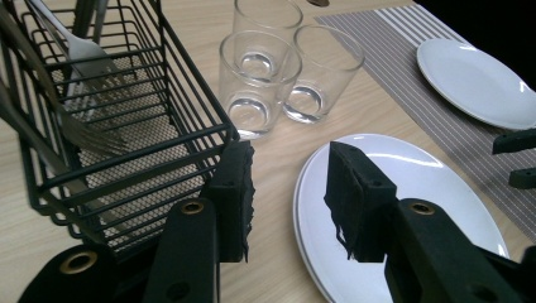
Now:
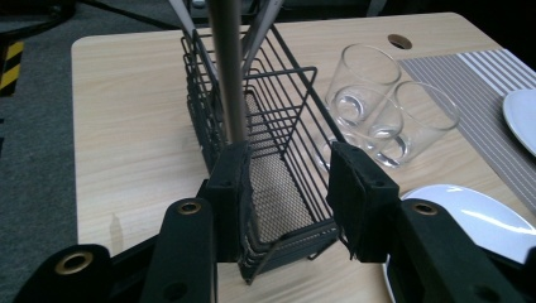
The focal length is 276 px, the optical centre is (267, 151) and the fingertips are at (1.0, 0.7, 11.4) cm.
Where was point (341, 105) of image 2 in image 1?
[248, 64]
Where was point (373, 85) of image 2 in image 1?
[273, 30]
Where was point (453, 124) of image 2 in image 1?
[358, 64]
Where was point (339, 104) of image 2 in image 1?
[244, 63]
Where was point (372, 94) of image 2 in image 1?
[277, 45]
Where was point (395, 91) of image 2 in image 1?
[295, 35]
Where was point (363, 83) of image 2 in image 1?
[262, 30]
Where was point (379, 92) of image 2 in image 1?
[280, 39]
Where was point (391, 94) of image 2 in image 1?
[291, 38]
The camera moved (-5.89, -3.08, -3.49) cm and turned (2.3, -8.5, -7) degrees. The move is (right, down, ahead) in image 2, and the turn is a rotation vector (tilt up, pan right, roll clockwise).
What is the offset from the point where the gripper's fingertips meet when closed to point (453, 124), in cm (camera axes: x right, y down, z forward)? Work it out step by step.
Same point in image 1: (358, 64)
Lens distortion: small
Corrected for the turn = (358, 64) rotated by (-2.3, 8.5, 7) degrees = (415, 86)
Parallax in x = 415 − 453 = -38 px
Pixels from centre = 415 − 267 = 148 px
Depth = (focal length × move right − pixels from centre × move ahead) / parallax = (276 × (-5.89) − 148 × (-3.49)) / (-38) = (-1625.64 − (-516.52)) / (-38) = -1109.12 / (-38) = 29.2 cm
Right of the camera ≈ 19.9 cm
Down from the camera ≈ -2.9 cm
From the fingertips = (right, down, depth) − fingertips = (19.9, -2.9, 29.2) − (1.0, 0.7, 11.4) = (18.9, -3.6, 17.8) cm
Is that point where the fingertips would close? no
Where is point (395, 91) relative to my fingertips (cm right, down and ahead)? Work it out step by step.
Same point in image 1: (295, 35)
Lens distortion: small
Corrected for the turn = (295, 35) rotated by (-2.3, 8.5, 7) degrees = (350, 51)
Parallax in x = 350 − 395 = -45 px
Pixels from centre = 350 − 267 = 83 px
Depth = (focal length × move right − pixels from centre × move ahead) / parallax = (276 × (-5.89) − 83 × (-3.49)) / (-45) = (-1625.64 − (-289.67)) / (-45) = -1335.97 / (-45) = 29.7 cm
Right of the camera = (x − centre x) × depth / focal length = (395 − 267) × 29.7 / 276 = 13.8 cm
Down from the camera = (y − centre y) × depth / focal length = (91 − 151) × 29.7 / 276 = -6.5 cm
From the fingertips = (right, down, depth) − fingertips = (13.8, -6.5, 29.7) − (1.0, 0.7, 11.4) = (12.8, -7.2, 18.3) cm
Is that point where the fingertips would close? no
